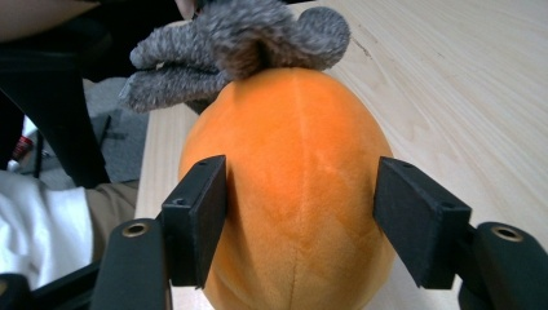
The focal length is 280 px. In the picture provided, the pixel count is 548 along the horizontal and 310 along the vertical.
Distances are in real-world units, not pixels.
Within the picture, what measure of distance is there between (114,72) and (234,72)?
54.70 inches

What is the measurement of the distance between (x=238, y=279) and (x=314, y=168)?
1.73 inches

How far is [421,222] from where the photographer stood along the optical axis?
0.233 feet

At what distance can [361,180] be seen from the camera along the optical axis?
94 millimetres

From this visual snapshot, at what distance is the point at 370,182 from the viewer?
0.098 meters

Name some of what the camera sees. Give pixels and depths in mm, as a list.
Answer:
- orange plush toy [291, 187]: 86 mm

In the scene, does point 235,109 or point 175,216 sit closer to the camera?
point 175,216

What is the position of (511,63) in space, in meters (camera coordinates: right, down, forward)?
(0.269, -0.103, 0.316)

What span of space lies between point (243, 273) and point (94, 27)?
373 mm

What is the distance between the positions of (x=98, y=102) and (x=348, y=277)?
1.717 meters

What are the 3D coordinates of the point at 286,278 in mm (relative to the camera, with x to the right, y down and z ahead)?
(4, 37, 83)

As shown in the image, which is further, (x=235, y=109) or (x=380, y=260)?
(x=235, y=109)

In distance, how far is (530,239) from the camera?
61 mm

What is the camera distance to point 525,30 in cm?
36.5

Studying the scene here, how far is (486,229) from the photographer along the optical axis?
63mm

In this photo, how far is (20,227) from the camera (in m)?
0.256

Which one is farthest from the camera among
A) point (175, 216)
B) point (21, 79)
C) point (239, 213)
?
point (21, 79)

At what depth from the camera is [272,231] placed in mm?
85
